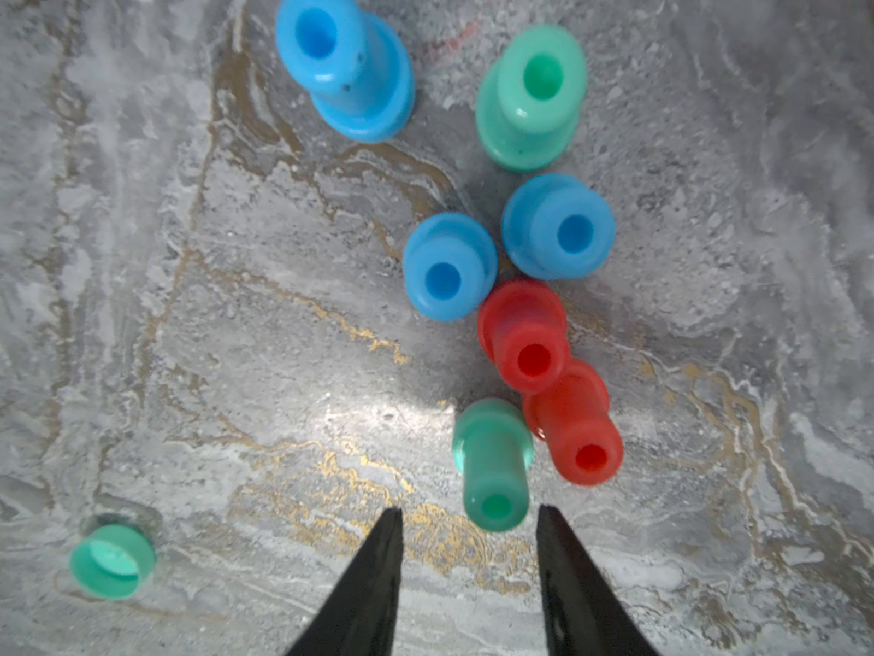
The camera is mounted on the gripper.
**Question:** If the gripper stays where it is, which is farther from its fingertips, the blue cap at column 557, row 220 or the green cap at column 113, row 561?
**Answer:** green cap

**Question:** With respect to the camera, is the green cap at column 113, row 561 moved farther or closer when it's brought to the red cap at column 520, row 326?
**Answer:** closer

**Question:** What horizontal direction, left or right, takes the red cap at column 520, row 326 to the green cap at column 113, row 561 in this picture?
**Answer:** left

